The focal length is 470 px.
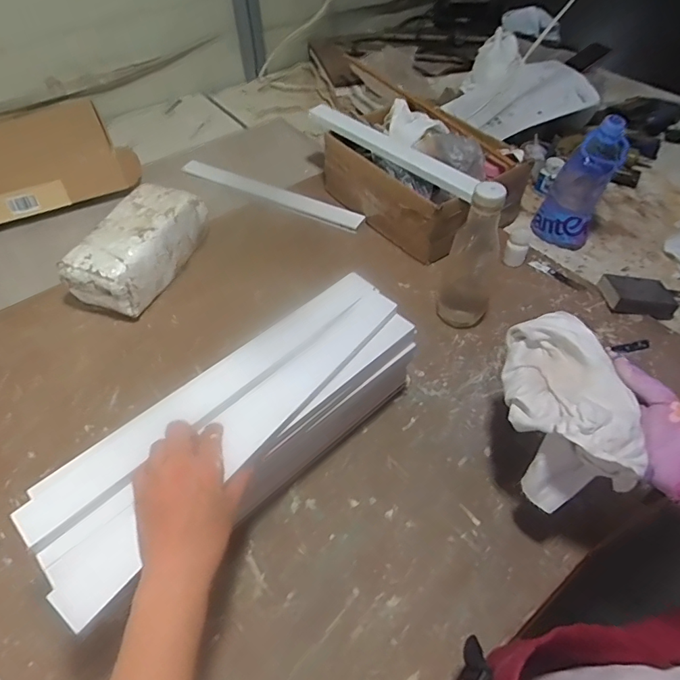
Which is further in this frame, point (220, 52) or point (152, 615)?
point (220, 52)

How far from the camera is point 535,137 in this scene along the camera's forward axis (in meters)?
0.995

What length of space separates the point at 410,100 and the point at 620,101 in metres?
0.452

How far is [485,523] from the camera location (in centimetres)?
54.6

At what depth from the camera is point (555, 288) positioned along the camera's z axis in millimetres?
782

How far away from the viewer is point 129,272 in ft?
2.332

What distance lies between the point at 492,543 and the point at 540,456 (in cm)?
12.7

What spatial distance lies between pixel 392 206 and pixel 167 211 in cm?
38.6

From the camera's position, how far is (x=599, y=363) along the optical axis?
47.0 cm

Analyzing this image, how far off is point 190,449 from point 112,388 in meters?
0.349

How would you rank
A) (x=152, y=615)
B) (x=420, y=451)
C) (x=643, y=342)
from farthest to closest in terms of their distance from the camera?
1. (x=643, y=342)
2. (x=420, y=451)
3. (x=152, y=615)

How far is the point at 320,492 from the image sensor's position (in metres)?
0.576

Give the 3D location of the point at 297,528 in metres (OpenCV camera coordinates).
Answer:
(-0.049, 0.221, 0.551)

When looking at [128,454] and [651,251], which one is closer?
[128,454]

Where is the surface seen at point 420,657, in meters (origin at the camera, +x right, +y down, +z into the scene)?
(0.080, 0.315, 0.468)

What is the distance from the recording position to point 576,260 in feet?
2.720

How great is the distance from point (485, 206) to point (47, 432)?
0.651 m

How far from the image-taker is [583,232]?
813mm

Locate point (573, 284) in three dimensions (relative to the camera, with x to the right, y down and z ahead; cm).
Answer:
(38.9, -9.2, 78.3)

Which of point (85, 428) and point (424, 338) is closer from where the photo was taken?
point (85, 428)

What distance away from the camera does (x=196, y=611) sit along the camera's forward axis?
0.342 meters

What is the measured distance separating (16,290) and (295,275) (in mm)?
485

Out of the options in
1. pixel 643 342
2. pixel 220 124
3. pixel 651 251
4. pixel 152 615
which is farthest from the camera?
pixel 220 124
